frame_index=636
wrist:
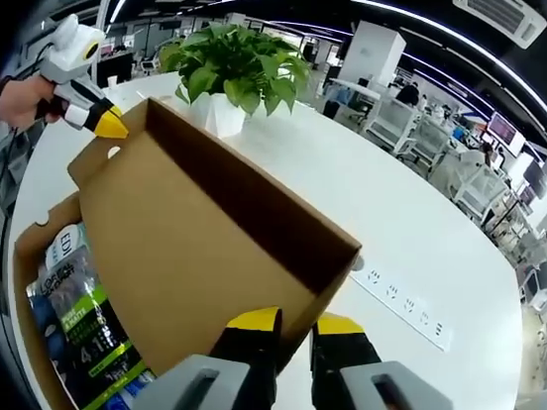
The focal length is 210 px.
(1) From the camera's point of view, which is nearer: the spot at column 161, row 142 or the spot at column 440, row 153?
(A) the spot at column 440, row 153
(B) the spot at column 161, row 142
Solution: B
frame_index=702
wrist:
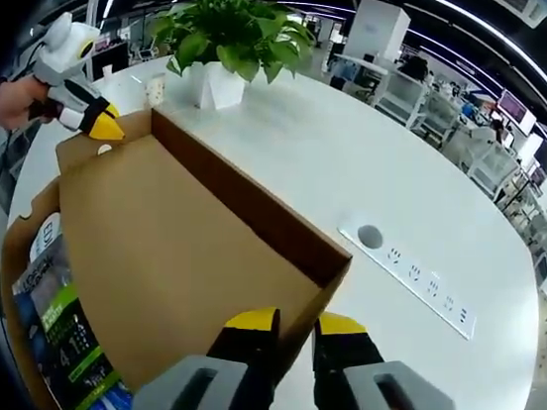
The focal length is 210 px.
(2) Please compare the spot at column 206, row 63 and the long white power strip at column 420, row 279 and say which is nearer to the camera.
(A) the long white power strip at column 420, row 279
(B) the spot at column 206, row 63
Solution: A
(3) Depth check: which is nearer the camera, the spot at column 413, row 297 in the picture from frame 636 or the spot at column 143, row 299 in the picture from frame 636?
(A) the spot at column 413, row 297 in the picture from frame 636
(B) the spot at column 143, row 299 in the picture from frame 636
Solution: B
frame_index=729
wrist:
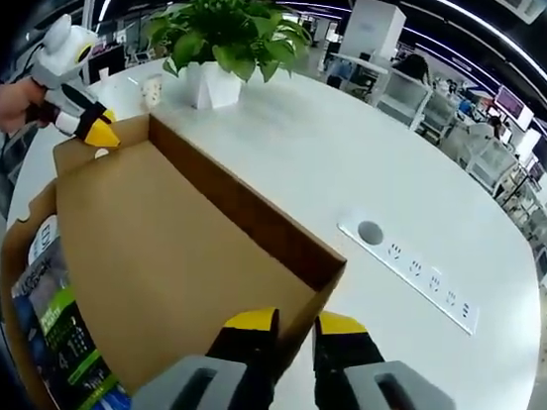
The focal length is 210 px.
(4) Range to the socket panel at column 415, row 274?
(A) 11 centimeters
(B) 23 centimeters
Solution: B
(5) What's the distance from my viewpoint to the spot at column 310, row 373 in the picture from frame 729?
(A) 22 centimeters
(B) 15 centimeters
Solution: B
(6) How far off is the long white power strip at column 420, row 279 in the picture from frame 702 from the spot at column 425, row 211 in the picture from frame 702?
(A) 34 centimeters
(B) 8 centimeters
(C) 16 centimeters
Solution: C
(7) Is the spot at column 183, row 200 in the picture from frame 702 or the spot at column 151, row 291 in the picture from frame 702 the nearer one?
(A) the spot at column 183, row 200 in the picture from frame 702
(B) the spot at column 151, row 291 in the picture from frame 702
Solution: B
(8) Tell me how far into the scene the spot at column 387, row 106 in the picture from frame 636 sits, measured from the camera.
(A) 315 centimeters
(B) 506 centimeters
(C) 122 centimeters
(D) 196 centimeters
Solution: D
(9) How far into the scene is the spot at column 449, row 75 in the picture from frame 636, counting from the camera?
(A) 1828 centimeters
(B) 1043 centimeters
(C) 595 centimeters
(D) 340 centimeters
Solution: D
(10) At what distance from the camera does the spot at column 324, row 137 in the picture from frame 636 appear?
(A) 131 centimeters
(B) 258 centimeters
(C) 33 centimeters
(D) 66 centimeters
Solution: D
